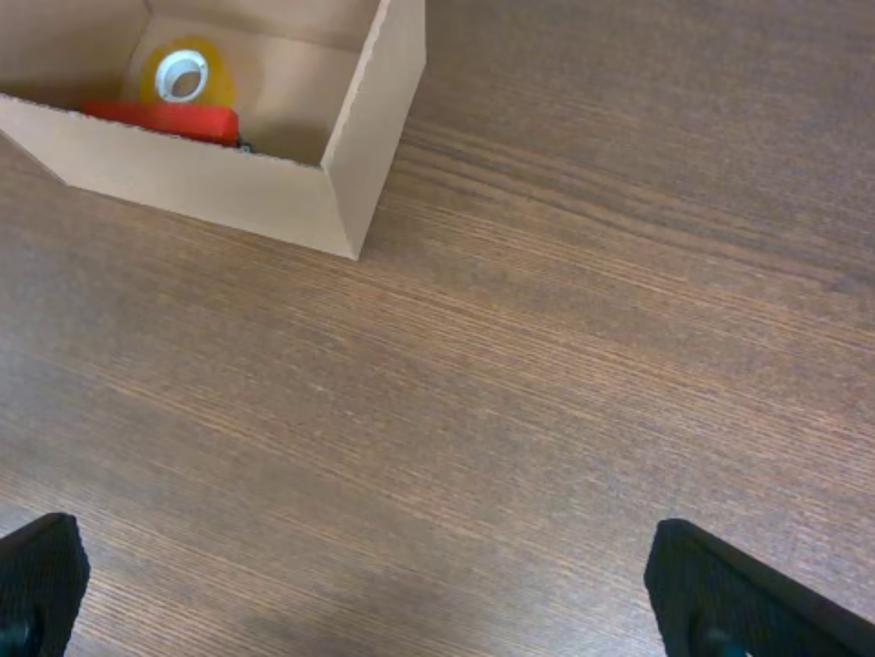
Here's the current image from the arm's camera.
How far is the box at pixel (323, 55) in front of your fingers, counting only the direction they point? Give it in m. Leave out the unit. 0.333
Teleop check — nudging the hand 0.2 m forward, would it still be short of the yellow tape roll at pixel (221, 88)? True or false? true
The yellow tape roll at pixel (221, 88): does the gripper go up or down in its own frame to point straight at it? up
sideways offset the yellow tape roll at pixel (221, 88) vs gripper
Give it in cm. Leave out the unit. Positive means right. -9.3
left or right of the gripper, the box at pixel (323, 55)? left
